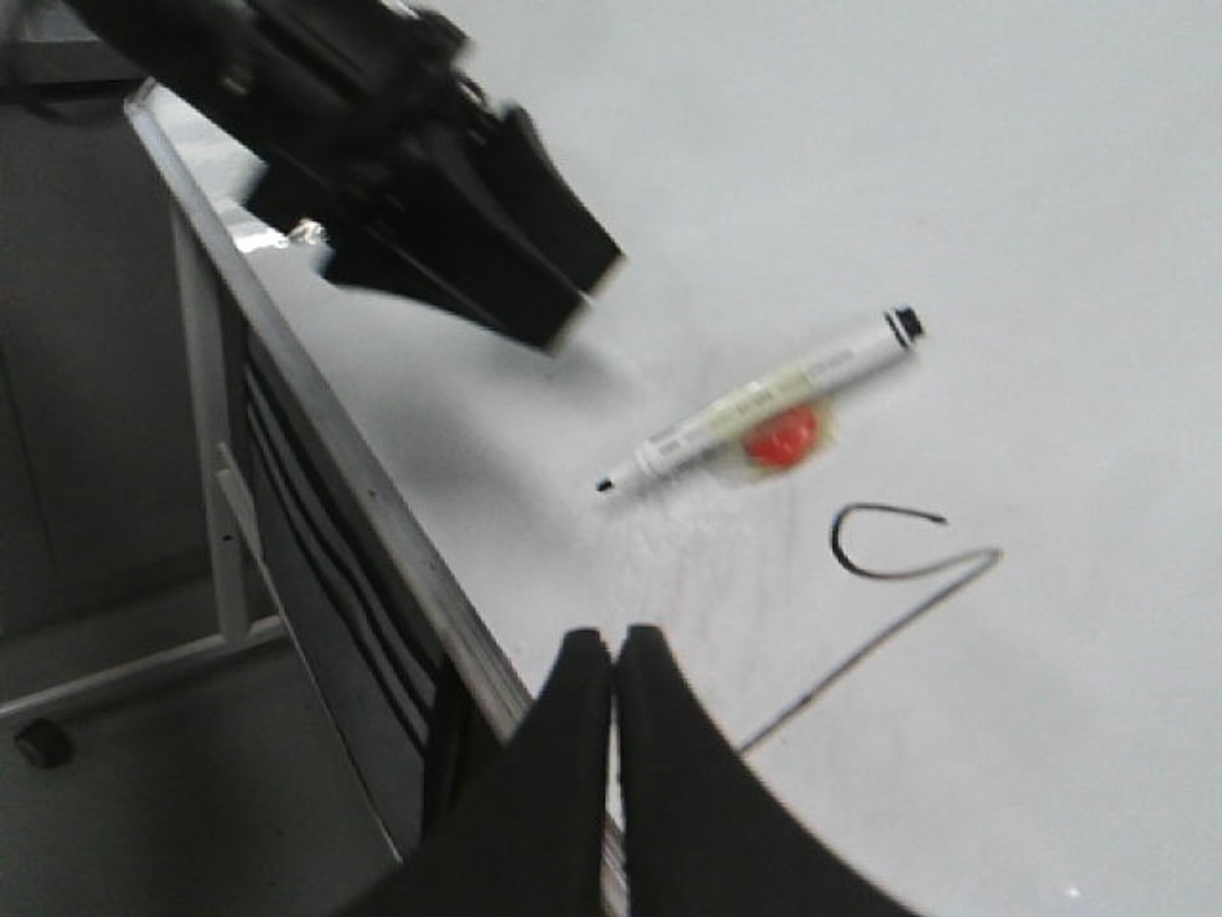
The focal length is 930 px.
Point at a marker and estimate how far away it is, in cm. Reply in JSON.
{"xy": [884, 342], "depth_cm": 34.6}
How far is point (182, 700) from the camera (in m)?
1.307
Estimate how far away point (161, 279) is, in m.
1.062
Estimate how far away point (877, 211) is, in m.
0.375
